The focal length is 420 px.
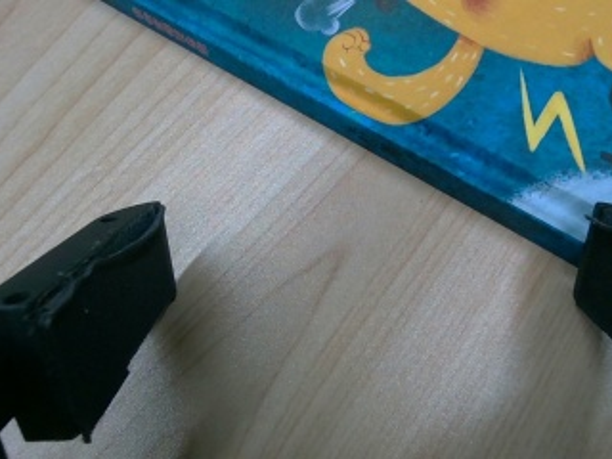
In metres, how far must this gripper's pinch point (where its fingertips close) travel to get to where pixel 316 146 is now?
0.030

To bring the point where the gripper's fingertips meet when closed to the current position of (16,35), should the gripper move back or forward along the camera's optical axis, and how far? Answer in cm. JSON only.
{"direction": "forward", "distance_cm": 2.2}

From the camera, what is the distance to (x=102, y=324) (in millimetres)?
66

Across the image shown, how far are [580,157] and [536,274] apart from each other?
0.028 meters

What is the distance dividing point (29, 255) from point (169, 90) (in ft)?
0.181

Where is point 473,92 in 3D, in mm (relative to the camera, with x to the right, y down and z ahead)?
(38, -31, 92)

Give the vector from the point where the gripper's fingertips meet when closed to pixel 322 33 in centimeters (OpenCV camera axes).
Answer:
(-1.6, -5.5, 0.2)

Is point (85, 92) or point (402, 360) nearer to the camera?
point (402, 360)

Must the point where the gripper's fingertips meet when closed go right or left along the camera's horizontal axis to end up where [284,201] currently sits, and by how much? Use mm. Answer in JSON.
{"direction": "left", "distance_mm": 26}

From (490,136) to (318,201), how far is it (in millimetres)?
43

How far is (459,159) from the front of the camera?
0.319ft

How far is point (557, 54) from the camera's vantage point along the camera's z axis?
9.1 cm

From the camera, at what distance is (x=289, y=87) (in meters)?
0.111

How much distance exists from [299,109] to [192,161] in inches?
1.25

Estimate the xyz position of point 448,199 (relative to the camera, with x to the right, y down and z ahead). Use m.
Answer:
(0.036, -0.007, 0.101)

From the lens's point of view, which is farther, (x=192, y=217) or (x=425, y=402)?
(x=192, y=217)

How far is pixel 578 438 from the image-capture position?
7.9 centimetres

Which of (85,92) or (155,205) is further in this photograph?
(85,92)

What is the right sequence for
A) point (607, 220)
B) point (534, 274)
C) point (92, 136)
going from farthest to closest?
1. point (92, 136)
2. point (534, 274)
3. point (607, 220)

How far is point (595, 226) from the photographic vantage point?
72 mm

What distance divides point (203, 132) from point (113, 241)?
5.1cm

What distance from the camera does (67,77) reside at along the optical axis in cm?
12.5

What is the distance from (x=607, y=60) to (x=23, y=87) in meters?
0.153

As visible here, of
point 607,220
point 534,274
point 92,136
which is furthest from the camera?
point 92,136

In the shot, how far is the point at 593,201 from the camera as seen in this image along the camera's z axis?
0.082 m

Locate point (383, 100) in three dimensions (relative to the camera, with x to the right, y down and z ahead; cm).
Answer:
(1.9, -3.2, 10.2)

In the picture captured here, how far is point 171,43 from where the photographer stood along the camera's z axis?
0.127m
